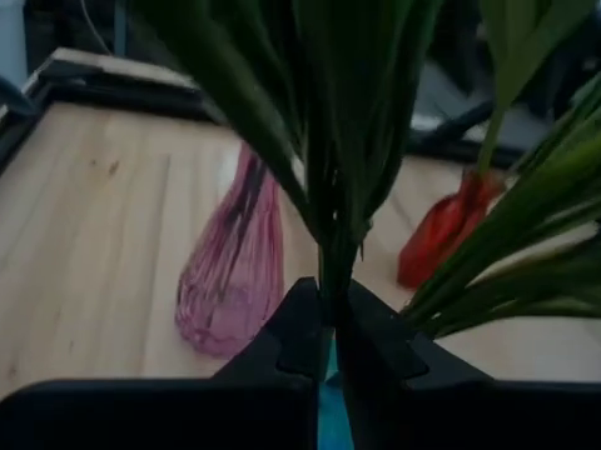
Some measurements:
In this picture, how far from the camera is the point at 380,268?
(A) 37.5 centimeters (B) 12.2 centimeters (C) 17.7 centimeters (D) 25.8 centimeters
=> A
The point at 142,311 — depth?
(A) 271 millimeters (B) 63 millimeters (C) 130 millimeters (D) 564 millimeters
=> A
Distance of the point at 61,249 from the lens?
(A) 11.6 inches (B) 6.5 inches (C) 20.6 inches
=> A
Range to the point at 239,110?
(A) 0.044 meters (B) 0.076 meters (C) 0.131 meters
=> B
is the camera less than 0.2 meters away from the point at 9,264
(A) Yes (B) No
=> B
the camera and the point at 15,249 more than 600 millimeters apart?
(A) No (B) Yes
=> A
